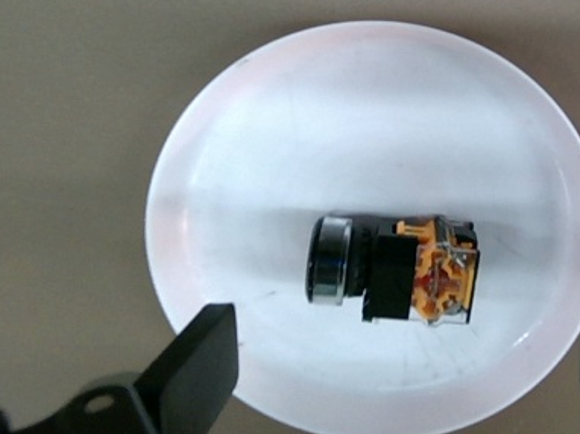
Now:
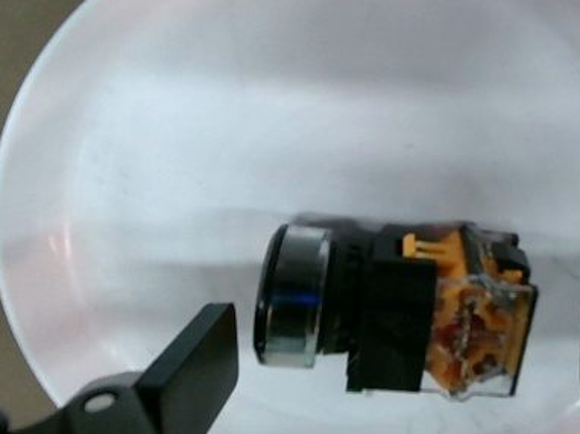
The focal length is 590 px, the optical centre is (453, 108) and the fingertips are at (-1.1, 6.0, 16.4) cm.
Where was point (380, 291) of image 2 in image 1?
[382, 257]
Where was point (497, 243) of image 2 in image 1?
[458, 227]
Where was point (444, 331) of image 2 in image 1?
[422, 279]
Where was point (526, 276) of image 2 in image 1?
[474, 246]
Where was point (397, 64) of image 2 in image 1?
[391, 114]
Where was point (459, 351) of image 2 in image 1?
[433, 293]
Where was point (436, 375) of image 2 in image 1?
[418, 309]
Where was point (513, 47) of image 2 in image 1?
[464, 102]
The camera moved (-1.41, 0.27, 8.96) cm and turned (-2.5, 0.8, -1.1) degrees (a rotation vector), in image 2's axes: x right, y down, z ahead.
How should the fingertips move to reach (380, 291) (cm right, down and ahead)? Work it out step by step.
In image 1: (382, 257)
Lens distortion: small
Without the rotation = (382, 257) rotated by (2.5, -0.8, 1.1) degrees = (372, 229)
Disparity in y = 229 - 291 = -62 px
Pixels from centre = 229 - 108 = 121 px
Depth = (focal length × move down - pixels from centre × move ahead) / disparity = (590 × 0.27 - 121 × 8.96) / (-62) = (159.3 - 1084.16) / (-62) = -924.86 / (-62) = 14.9 cm
Right of the camera = (x - centre x) × depth / focal length = (380 - 453) × 14.9 / 590 = -1.8 cm
Down from the camera = (y - centre y) × depth / focal length = (291 - 108) × 14.9 / 590 = 4.6 cm
From the fingertips = (right, down, depth) - fingertips = (-1.8, 4.6, 14.9) - (-1.1, 6.0, 16.4) = (-0.7, -1.4, -1.5) cm
Between the fingers? maybe
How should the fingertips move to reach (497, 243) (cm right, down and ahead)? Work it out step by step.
In image 1: (458, 227)
Lens distortion: small
Without the rotation = (458, 227) rotated by (2.5, -0.8, 1.1) degrees = (448, 200)
Disparity in x = 448 - 497 = -49 px
Pixels from centre = 448 - 453 = -5 px
Depth = (focal length × move right - pixels from centre × move ahead) / disparity = (590 × (-1.41) - (-5) × 8.96) / (-49) = (-831.9 - (-44.8)) / (-49) = -787.1 / (-49) = 16.1 cm
Right of the camera = (x - centre x) × depth / focal length = (497 - 453) × 16.1 / 590 = 1.2 cm
Down from the camera = (y - centre y) × depth / focal length = (243 - 108) × 16.1 / 590 = 3.7 cm
From the fingertips = (right, down, depth) - fingertips = (1.2, 3.7, 16.1) - (-1.1, 6.0, 16.4) = (2.3, -2.3, -0.3) cm
Between the fingers? no
